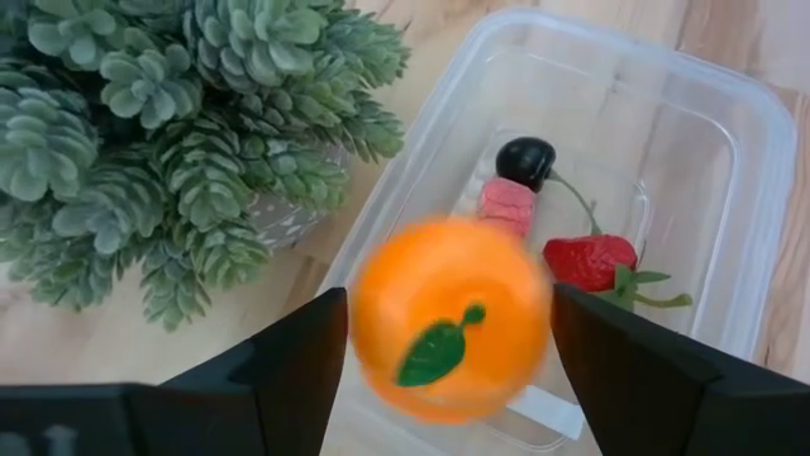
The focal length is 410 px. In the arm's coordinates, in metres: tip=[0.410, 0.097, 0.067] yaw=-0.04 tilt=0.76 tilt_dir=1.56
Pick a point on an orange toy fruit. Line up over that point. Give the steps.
Orange toy fruit: at (451, 321)
Going straight down, the gripper lands at: (446, 303)
Offset right in the picture ~ -0.002 m
Offset up in the picture ~ -0.010 m
Picture right, in the arm's axes = (cos(yaw), sin(yaw)) = (cos(-0.04), sin(-0.04)) = (0.999, -0.040)
Picture up, in the arm's axes = (-sin(yaw), cos(yaw)) = (0.040, 0.999)
Move = offset right * picture right + offset up * picture up = -0.002 * (0.999, -0.040) + (-0.010) * (0.040, 0.999) = (-0.002, -0.010) m
Target = tip + move = (0.410, 0.097) + (-0.002, -0.010) = (0.408, 0.087) m
Length of the move = sqrt((-0.002)**2 + (-0.010)**2) = 0.010 m
Already lined up (within 0.02 m)? 0.010 < 0.02, so yes
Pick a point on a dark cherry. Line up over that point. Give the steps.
Dark cherry: at (524, 161)
Going straight down, the gripper lands at: (446, 303)
Offset right in the picture ~ 0.037 m
Offset up in the picture ~ 0.072 m
Picture right, in the arm's axes = (cos(yaw), sin(yaw)) = (cos(-0.04), sin(-0.04)) = (0.999, -0.040)
Picture up, in the arm's axes = (-sin(yaw), cos(yaw)) = (0.040, 0.999)
Move = offset right * picture right + offset up * picture up = 0.037 * (0.999, -0.040) + 0.072 * (0.040, 0.999) = (0.040, 0.070) m
Target = tip + move = (0.410, 0.097) + (0.040, 0.070) = (0.450, 0.167) m
Length of the move = sqrt(0.040**2 + 0.070**2) = 0.081 m
Already lined up (within 0.02 m)? 0.081 >= 0.02, so no
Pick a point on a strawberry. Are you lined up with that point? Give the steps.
Strawberry: at (589, 259)
Going straight down, the gripper lands at: (446, 303)
Offset right in the picture ~ 0.056 m
Offset up in the picture ~ 0.026 m
Picture right, in the arm's axes = (cos(yaw), sin(yaw)) = (cos(-0.04), sin(-0.04)) = (0.999, -0.040)
Picture up, in the arm's axes = (-sin(yaw), cos(yaw)) = (0.040, 0.999)
Move = offset right * picture right + offset up * picture up = 0.056 * (0.999, -0.040) + 0.026 * (0.040, 0.999) = (0.057, 0.024) m
Target = tip + move = (0.410, 0.097) + (0.057, 0.024) = (0.467, 0.121) m
Length of the move = sqrt(0.057**2 + 0.024**2) = 0.062 m
Lined up (within 0.02 m)? 0.062 >= 0.02, so no
